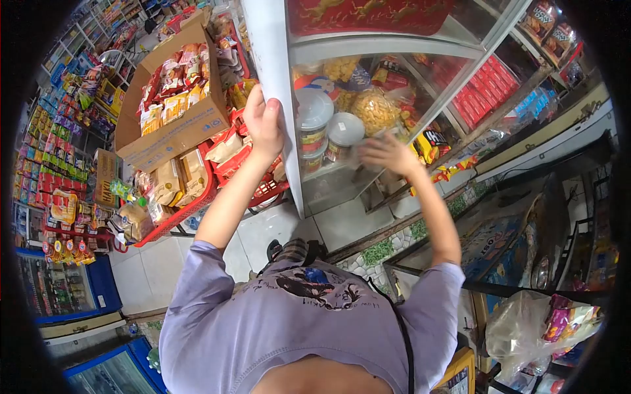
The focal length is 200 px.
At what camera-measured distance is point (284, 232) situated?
4.077 feet

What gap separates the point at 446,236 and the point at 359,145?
25.3 cm

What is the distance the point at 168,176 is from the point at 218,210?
0.442 meters

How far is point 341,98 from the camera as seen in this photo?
0.483 meters

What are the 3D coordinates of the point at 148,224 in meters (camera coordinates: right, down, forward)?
(-0.615, 0.089, 0.527)

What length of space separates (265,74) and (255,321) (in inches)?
9.46

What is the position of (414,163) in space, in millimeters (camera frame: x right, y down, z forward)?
(201, -78, 385)

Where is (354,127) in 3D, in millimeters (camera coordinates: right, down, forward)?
(80, -161, 421)

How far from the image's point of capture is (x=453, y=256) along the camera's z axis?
289mm

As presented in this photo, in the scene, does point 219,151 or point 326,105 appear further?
point 219,151

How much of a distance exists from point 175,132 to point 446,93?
2.286ft

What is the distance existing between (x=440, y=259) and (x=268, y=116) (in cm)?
34.9

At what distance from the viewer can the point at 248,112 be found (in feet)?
0.690

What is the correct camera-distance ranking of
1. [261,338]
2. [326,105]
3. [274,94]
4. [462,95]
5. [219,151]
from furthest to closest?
[219,151] > [462,95] > [326,105] > [274,94] > [261,338]

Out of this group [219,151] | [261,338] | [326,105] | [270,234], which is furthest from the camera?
[270,234]

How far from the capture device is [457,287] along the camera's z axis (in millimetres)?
234

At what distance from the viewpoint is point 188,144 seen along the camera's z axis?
0.536 m

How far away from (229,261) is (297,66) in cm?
110.9

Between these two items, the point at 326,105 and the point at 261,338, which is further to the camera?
the point at 326,105

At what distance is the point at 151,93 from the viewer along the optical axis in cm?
44.8

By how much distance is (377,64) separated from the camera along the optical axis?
21.86 inches

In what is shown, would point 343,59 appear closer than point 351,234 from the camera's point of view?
Yes

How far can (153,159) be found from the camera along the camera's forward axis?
18.94 inches
